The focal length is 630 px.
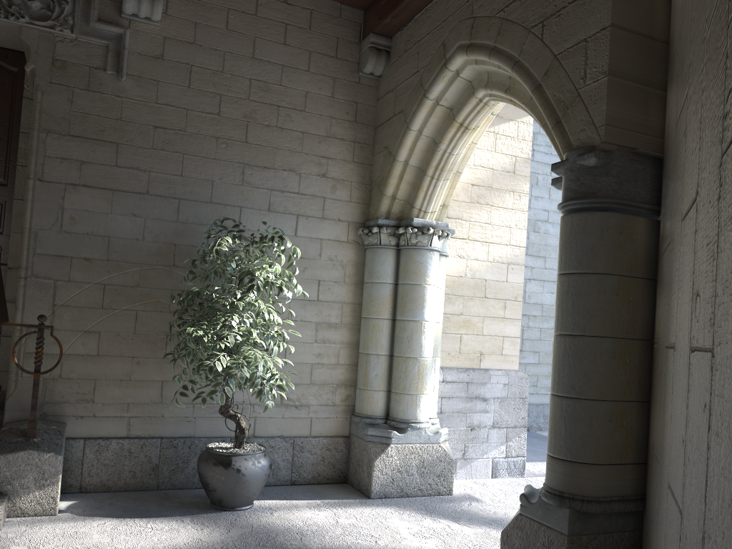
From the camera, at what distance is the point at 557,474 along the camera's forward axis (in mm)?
2362

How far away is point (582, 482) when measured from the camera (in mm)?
2305

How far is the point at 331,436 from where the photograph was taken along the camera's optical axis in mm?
4146

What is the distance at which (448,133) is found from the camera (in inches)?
146

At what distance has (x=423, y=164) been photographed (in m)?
3.93

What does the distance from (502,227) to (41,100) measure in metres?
3.10

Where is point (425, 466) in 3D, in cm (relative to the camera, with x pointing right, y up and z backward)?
(37, -102, -397)

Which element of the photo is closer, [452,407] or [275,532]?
[275,532]

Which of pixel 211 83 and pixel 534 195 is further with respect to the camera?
pixel 534 195

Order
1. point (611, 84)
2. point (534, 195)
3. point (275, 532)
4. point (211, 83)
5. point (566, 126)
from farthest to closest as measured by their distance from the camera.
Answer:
point (534, 195)
point (211, 83)
point (275, 532)
point (566, 126)
point (611, 84)

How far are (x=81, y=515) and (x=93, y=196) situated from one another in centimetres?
172

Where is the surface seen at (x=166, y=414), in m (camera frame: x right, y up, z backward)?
(-1.18, -0.65, -3.73)

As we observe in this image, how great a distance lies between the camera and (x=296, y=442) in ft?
13.2

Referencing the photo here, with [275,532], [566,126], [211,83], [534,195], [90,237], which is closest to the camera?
[566,126]

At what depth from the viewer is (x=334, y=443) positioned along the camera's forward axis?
414 centimetres

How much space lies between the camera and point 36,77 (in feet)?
11.4

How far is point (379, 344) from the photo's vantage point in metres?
4.05

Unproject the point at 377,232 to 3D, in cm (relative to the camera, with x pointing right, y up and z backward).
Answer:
(8, 46, -407)

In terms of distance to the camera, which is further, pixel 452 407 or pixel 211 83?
pixel 452 407

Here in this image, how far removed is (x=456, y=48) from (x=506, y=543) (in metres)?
2.48

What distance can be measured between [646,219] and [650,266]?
0.18m

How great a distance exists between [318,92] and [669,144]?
2.52 m

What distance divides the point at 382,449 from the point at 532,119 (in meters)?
2.75
